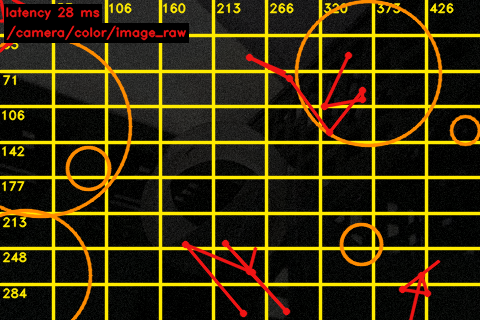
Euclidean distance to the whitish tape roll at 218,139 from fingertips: 3.3 cm
